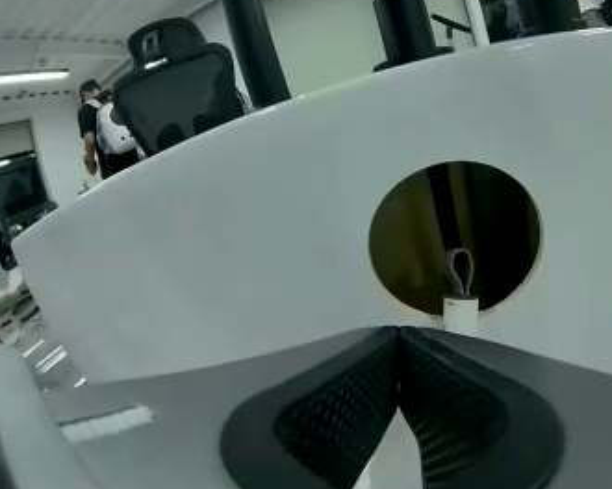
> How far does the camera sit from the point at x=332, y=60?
approximately 273.9 centimeters
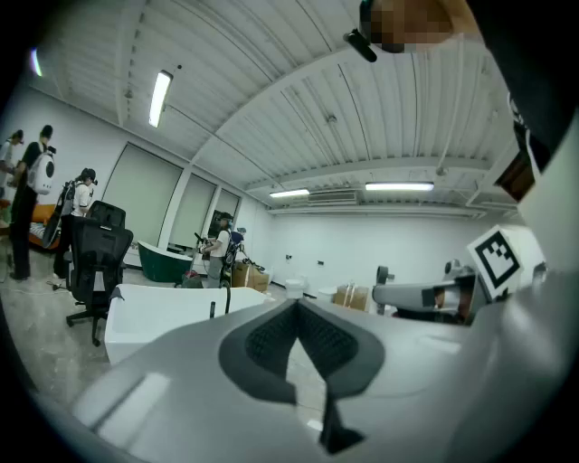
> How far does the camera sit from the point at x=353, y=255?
approximately 320.7 centimeters
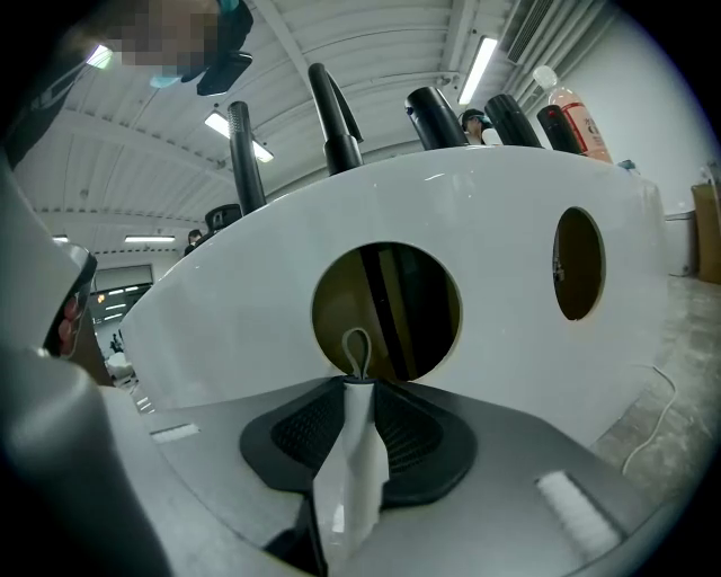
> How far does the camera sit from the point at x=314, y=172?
approximately 285.0 centimeters
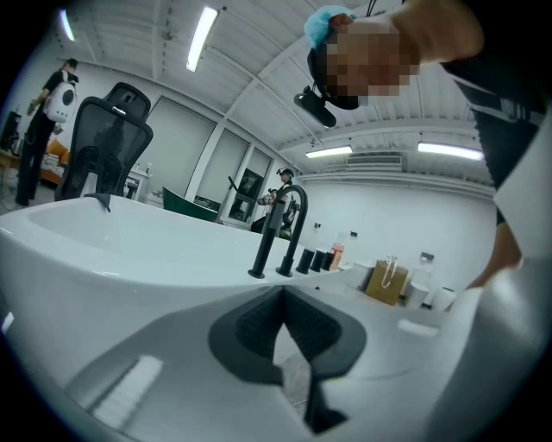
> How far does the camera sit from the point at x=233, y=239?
approximately 79.2 centimeters
